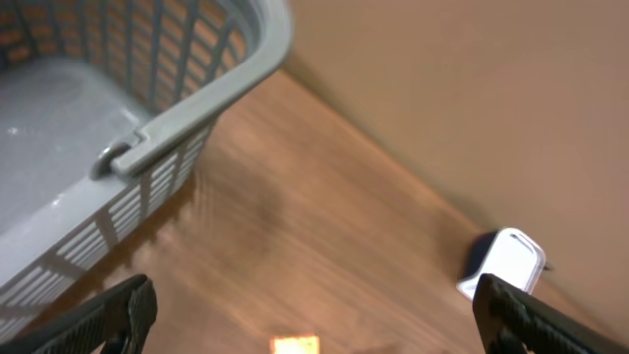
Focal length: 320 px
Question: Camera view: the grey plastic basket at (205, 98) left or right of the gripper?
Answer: To grasp the grey plastic basket at (205, 98), the jaws have to slide left.

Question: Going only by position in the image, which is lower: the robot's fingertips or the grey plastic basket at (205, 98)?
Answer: The robot's fingertips are lower in the image.

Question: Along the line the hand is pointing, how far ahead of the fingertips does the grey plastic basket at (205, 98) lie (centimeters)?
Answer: In the gripper's forward direction, the gap from the tips to the grey plastic basket at (205, 98) measures 10.5 centimetres.

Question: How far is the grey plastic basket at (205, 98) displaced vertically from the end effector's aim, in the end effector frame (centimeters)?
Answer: The TCP, moving up or down in the tool frame to center on the grey plastic basket at (205, 98), needs to go 3.4 centimetres up.

